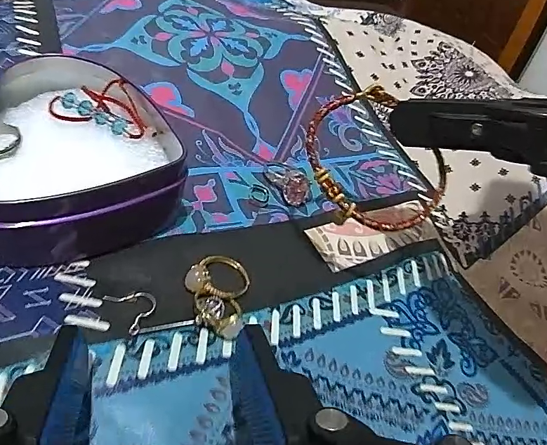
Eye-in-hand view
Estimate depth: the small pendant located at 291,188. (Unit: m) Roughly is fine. 0.22 metres.
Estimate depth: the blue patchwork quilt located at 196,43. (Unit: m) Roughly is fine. 0.24 metres.
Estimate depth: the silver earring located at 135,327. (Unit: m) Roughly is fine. 0.14 metres.
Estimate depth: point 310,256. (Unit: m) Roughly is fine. 0.19 metres.
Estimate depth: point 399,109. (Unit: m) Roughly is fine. 0.17 metres.
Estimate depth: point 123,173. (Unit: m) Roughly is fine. 0.16 metres.
